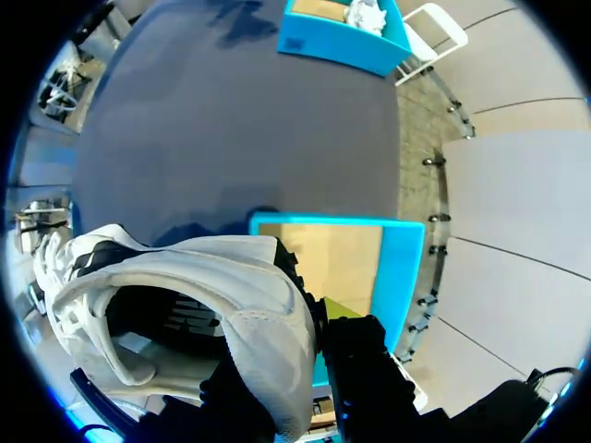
Prompt: Give the depth of point (438, 196) relative to the camera. Reply in plain English.
Response: Maybe 144.6 cm.

Prompt: What depth would a depth sensor at the camera report for point (156, 198)? Reply in plain English.
Response: 32.7 cm from the camera.

Prompt: Between point (420, 287) and point (275, 117), what's closest to the camera? Reply in plain English.
Response: Going with point (275, 117).

Prompt: Which one is closer up, point (452, 137) or point (239, 89)? Reply in plain English.
Response: Going with point (239, 89).

Prompt: Is point (232, 68) out past 70 cm from the camera? Yes or no?
Response: No

Prompt: How long would a straight line from point (232, 68) to point (156, 198) be? Reply in plain English.
Response: ~34.6 cm

